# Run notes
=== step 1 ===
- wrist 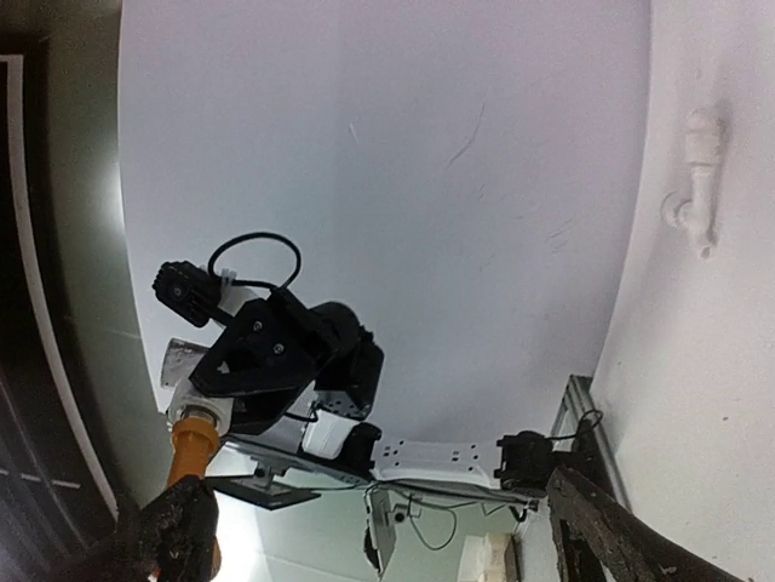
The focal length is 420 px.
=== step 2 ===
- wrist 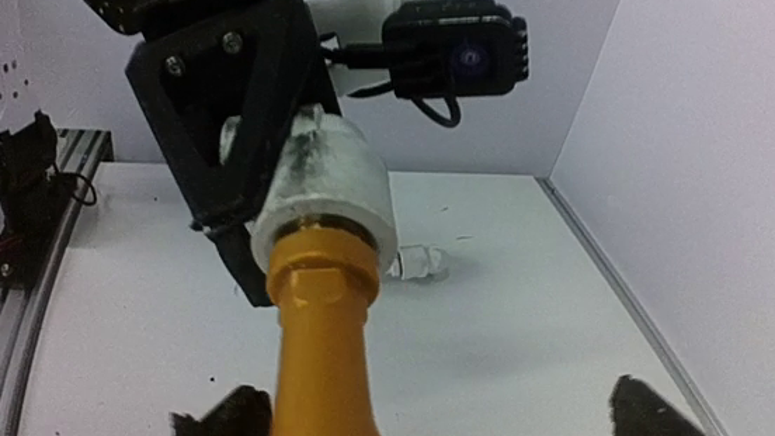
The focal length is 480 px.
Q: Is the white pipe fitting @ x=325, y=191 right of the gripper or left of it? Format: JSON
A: {"value": "left"}
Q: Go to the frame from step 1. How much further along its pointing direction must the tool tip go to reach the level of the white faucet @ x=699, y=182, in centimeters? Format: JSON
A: {"value_cm": 27.5}
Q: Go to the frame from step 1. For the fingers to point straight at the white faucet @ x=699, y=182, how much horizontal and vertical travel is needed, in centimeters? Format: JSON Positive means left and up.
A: {"left_cm": -31.9, "up_cm": 4.1}
